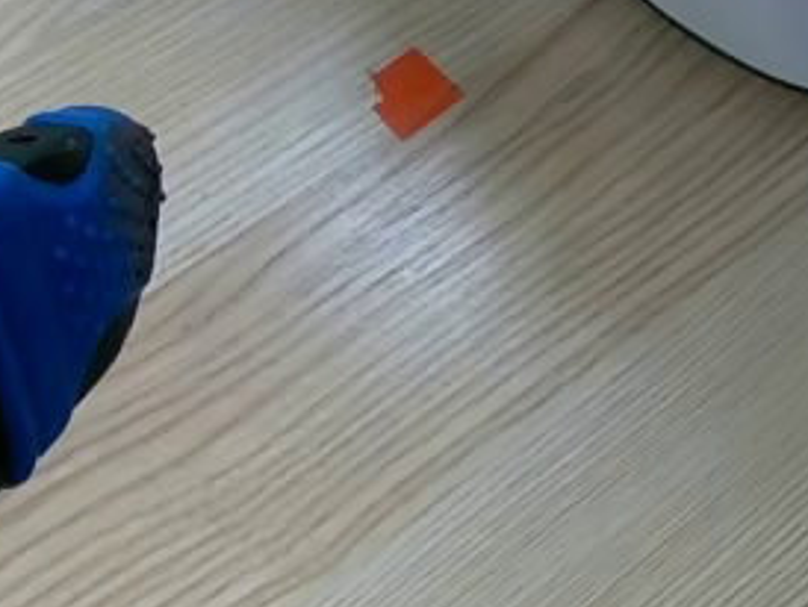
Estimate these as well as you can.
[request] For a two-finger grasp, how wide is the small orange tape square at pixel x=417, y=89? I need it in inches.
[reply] ~0.7 in
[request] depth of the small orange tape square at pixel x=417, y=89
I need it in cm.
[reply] ~29.5 cm
